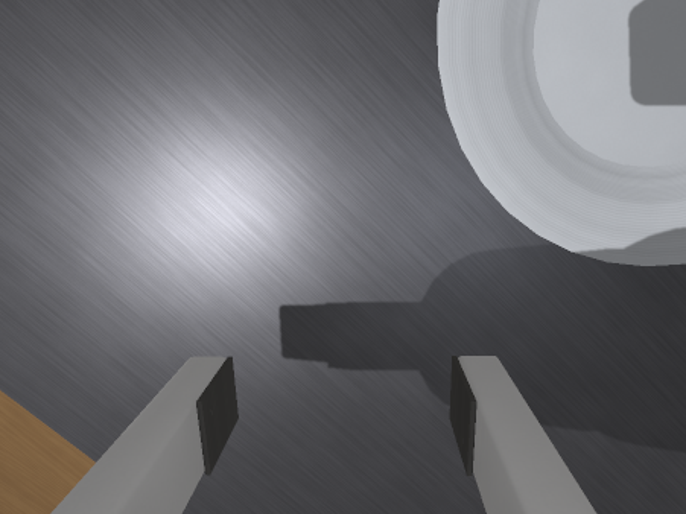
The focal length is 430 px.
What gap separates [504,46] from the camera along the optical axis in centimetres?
15.3

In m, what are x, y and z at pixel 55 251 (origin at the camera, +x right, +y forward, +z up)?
(-0.125, 0.191, 0.002)

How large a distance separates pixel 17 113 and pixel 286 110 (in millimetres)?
109

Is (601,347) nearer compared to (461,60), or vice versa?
(461,60)

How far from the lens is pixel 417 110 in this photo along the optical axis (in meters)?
0.168

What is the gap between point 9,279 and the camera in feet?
0.640

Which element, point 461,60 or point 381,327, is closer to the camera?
point 461,60

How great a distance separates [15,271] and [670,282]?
0.284 meters

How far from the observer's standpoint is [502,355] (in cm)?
18.8

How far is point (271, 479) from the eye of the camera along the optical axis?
210mm

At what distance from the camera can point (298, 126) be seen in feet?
0.567

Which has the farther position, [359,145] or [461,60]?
[359,145]

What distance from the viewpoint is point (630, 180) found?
162 mm

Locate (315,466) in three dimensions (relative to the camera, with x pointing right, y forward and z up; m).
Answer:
(-0.013, 0.206, -0.102)

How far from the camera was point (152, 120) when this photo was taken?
0.578 ft

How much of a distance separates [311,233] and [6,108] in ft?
0.432

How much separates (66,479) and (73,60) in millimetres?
1311

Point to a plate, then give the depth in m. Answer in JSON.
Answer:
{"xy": [604, 110], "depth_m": 0.160}
